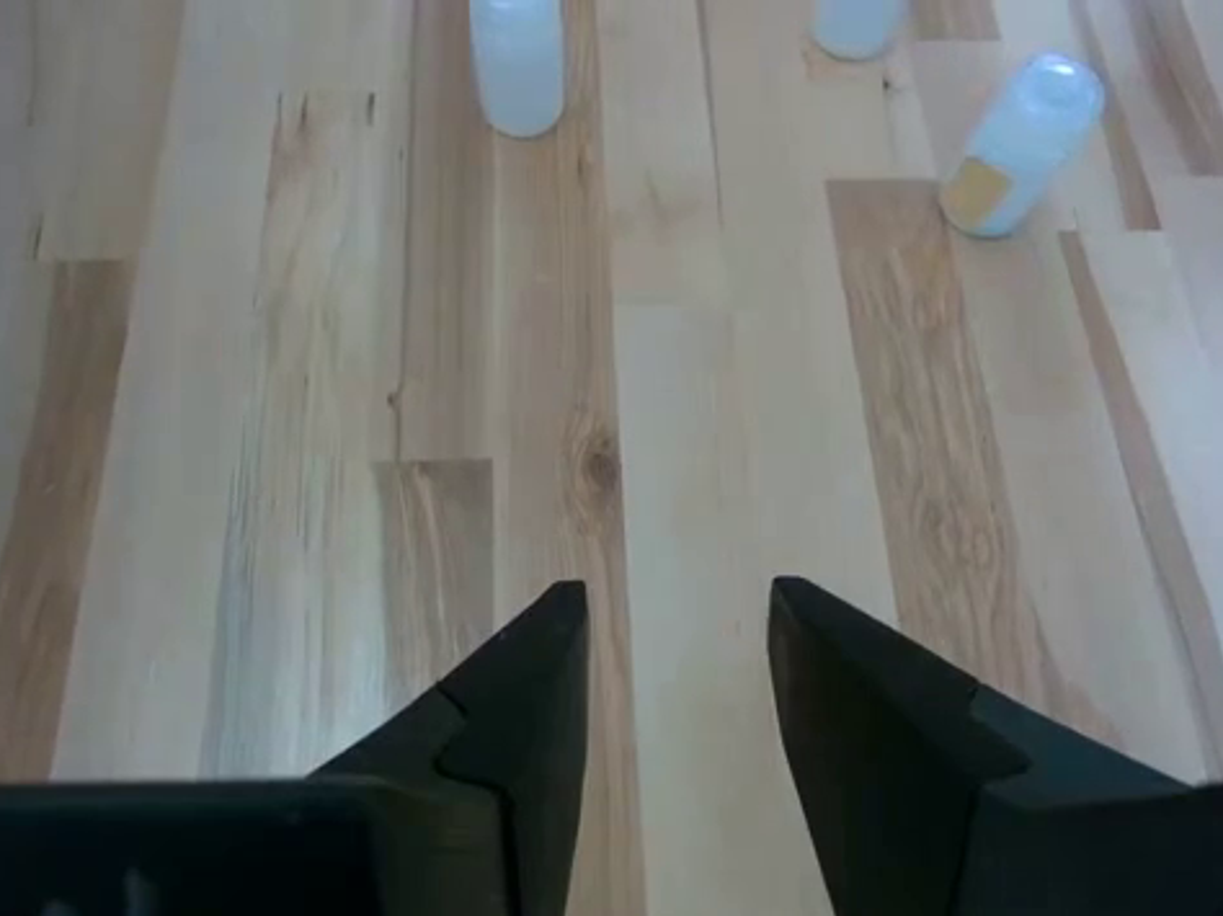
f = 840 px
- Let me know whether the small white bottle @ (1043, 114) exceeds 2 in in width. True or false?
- false
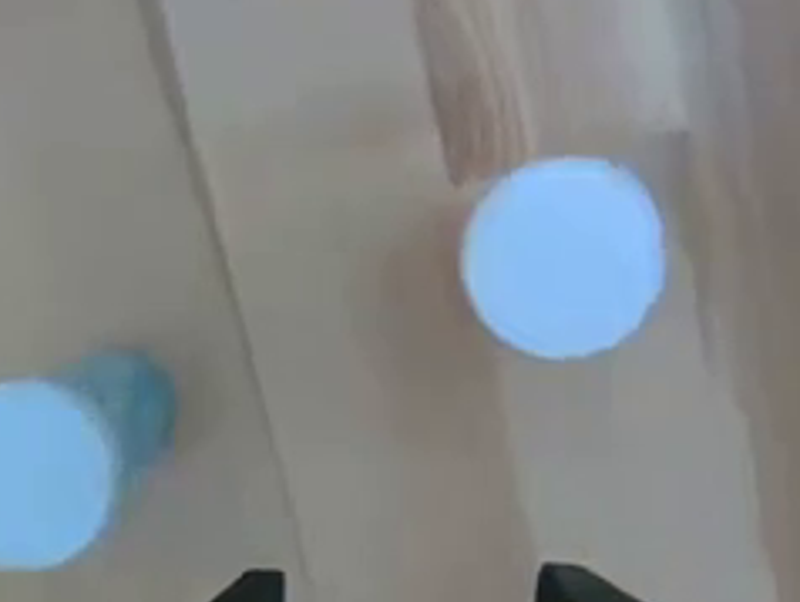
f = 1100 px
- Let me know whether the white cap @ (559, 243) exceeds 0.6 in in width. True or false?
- true
